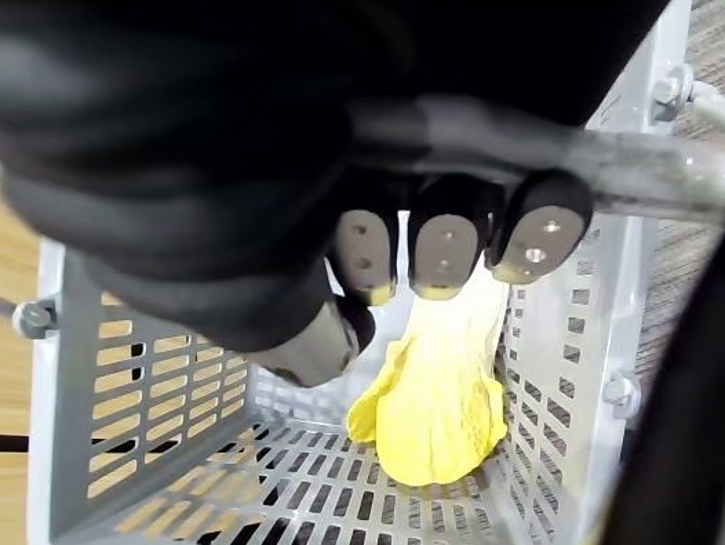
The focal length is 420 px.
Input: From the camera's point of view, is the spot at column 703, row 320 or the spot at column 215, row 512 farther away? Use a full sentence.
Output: Of the spot at column 215, row 512 and the spot at column 703, row 320, the one with the larger depth is the spot at column 215, row 512.
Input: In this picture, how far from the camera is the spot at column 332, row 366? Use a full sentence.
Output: Judging by eye, the spot at column 332, row 366 is 10.1 cm from the camera.
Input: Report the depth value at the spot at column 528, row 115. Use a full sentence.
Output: The distance from the camera to the spot at column 528, row 115 is 7.3 cm.
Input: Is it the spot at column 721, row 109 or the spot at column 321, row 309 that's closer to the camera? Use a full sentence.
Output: From the camera's viewpoint, the closer of the spot at column 721, row 109 and the spot at column 321, row 309 is the spot at column 321, row 309.
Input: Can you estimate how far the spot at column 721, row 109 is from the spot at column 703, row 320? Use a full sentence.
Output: The actual distance between the spot at column 703, row 320 and the spot at column 721, row 109 is close to 12.4 cm.
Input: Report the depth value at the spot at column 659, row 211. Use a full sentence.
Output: In camera coordinates, the spot at column 659, row 211 has a depth of 8.3 cm.
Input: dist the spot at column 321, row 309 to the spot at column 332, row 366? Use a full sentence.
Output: The spot at column 332, row 366 lies at a distance from the spot at column 321, row 309 of about 2.3 cm.
